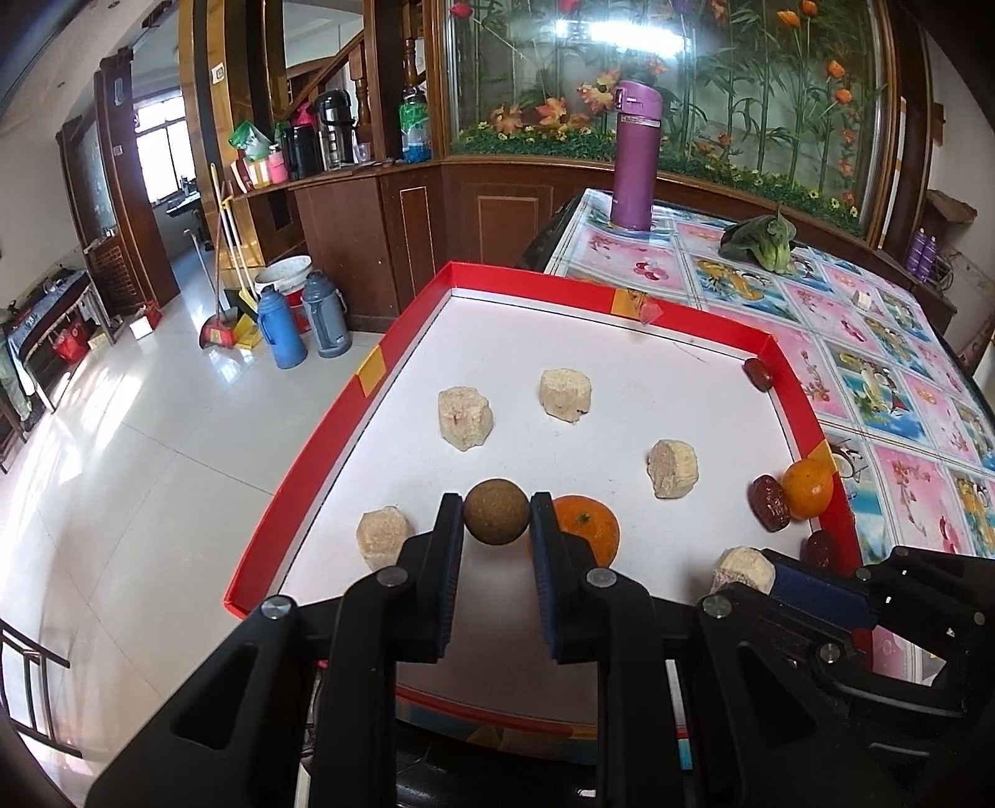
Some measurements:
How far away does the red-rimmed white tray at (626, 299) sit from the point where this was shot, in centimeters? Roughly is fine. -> 26 centimeters
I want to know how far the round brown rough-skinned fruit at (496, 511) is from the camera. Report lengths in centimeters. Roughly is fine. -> 11 centimeters
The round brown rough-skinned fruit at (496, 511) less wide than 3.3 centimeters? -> Yep
